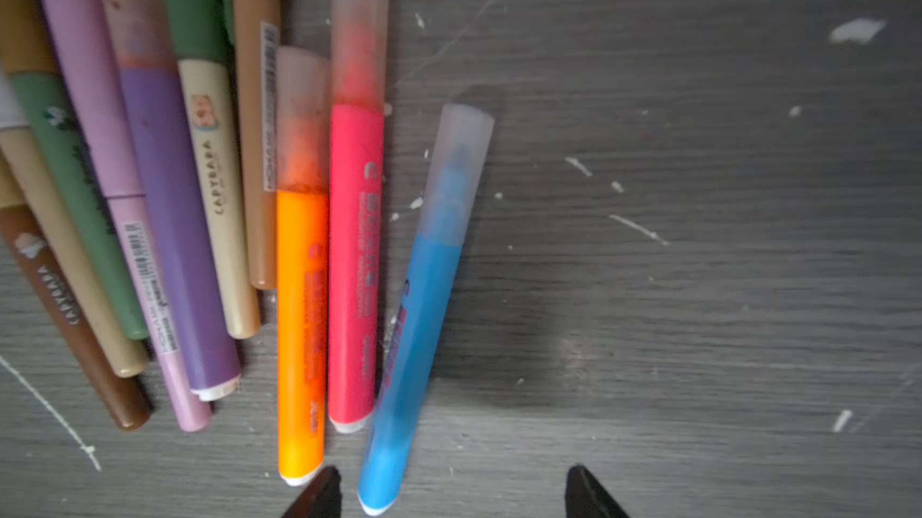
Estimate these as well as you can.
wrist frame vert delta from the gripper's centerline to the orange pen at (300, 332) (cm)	up by 2.3
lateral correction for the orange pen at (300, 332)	left
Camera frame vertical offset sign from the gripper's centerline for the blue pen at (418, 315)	up
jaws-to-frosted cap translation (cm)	left by 0.1, up by 6.7, forward by 4.3
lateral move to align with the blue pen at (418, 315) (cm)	left by 1.5
